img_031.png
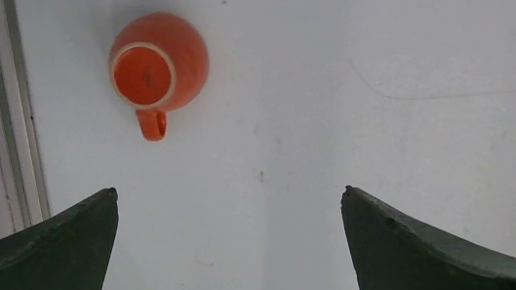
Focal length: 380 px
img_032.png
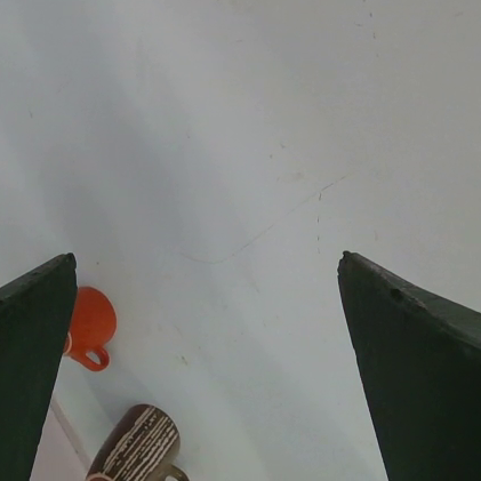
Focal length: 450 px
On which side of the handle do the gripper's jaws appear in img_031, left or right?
right
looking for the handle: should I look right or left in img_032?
left
